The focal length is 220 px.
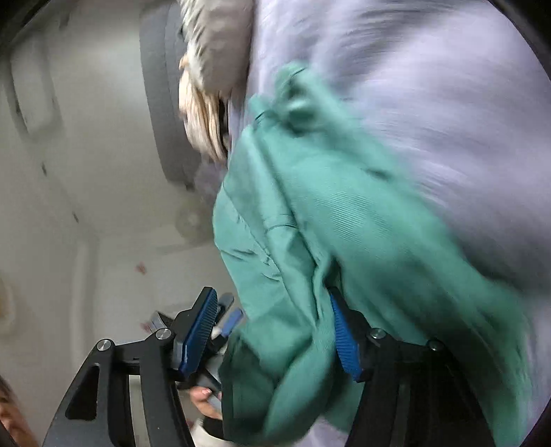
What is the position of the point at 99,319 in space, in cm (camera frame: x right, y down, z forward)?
(-191.3, 102.2, 158.1)

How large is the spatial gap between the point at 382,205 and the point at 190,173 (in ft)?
6.211

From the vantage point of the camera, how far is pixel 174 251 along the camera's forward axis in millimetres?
2208

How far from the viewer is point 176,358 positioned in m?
0.064

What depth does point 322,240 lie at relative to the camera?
0.126m

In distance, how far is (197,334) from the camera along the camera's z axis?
8.2 centimetres

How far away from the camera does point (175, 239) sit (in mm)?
2288

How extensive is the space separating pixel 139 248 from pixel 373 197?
2640 millimetres

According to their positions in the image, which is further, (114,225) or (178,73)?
(114,225)

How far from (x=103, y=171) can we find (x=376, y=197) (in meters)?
2.120

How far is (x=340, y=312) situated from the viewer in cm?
9.6

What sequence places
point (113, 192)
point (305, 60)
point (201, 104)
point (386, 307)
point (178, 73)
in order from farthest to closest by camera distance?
point (113, 192) > point (178, 73) > point (201, 104) > point (305, 60) > point (386, 307)

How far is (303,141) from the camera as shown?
143 mm

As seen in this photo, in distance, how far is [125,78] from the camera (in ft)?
3.041

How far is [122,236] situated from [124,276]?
1.860 ft

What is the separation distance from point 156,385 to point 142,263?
8.257 ft

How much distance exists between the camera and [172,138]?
56.29 inches

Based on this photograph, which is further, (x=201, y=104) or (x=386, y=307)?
(x=201, y=104)

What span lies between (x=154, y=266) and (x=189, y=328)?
2.408 meters

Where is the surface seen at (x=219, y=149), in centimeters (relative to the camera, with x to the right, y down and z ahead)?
(-19.4, -26.1, 70.8)

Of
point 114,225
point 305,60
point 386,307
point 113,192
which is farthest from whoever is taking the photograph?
point 114,225

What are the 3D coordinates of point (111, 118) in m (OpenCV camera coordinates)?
(-1.201, -0.812, 1.112)
